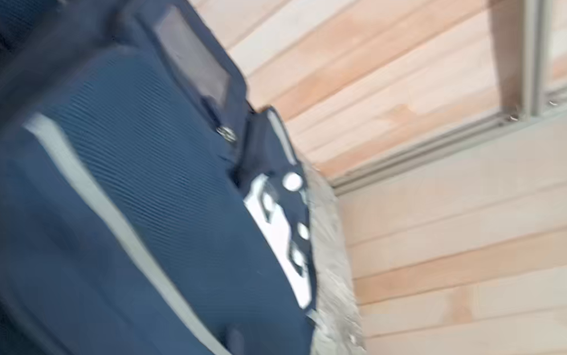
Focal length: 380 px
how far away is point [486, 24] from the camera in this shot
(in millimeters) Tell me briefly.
From the viewpoint of this photo, point [486, 24] is 668 millimeters away.

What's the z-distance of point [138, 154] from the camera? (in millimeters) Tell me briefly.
From the lens, point [138, 154] is about 186 millimeters away.

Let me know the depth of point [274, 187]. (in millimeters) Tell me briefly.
The estimated depth of point [274, 187] from the camera is 354 millimeters.

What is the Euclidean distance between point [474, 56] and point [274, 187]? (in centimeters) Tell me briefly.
Straight-line distance, point [474, 56] to point [274, 187]: 51.4 centimeters.

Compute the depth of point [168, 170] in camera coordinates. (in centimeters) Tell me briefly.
The depth of point [168, 170] is 20.3 centimeters.

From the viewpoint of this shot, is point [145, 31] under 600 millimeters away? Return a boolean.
true

